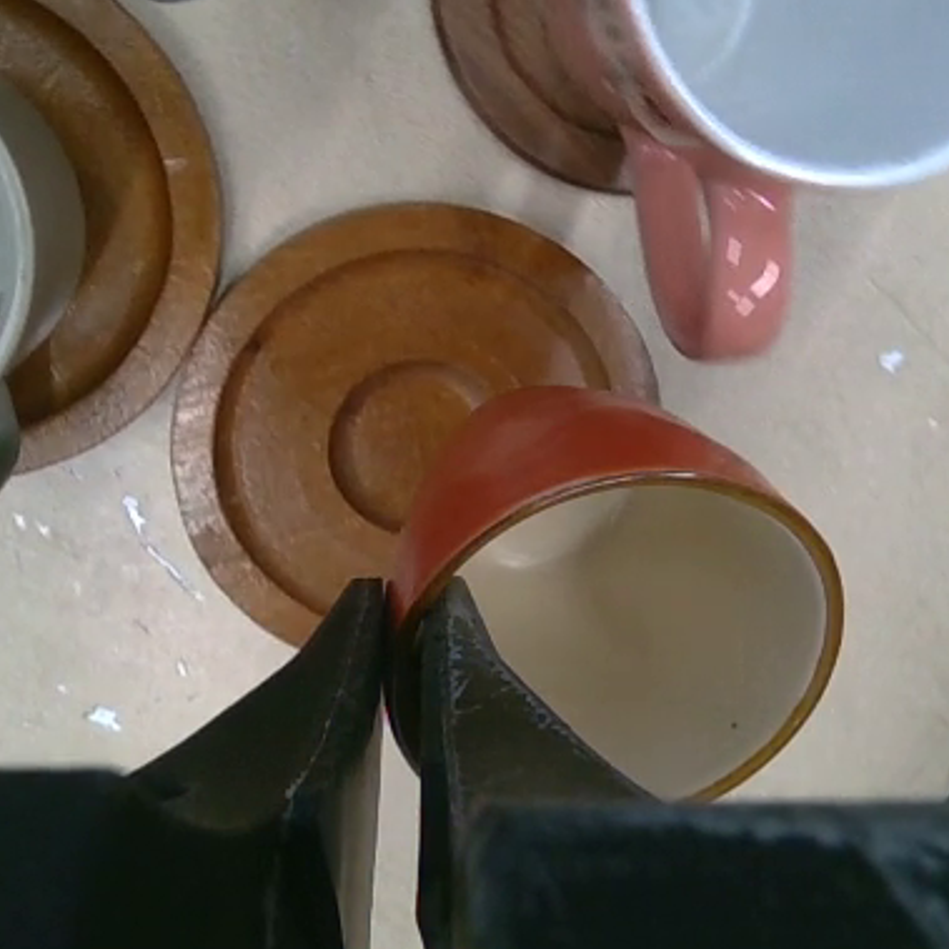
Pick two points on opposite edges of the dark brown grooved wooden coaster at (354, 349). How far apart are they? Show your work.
True size ≈ 10.1 cm
Edge pixels: (186, 517), (567, 254)
Apparent size = sqrt((567 - 186)^2 + (517 - 254)^2) = 463 px
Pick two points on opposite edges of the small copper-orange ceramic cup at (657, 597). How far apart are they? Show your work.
True size ≈ 6.2 cm
Edge pixels: (396, 561), (840, 623)
Apparent size = sqrt((840 - 396)^2 + (623 - 561)^2) = 448 px
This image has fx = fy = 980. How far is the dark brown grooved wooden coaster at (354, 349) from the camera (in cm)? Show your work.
Distance = focal length * true size / apparent size = 980 * 10.1 / 463 = 21.4 cm
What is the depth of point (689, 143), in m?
0.136
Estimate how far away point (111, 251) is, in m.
0.197
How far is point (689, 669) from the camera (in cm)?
15.5
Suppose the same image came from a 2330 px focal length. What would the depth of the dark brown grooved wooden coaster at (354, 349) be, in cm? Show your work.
Distance = focal length * true size / apparent size = 2330 * 10.1 / 463 = 50.8 cm
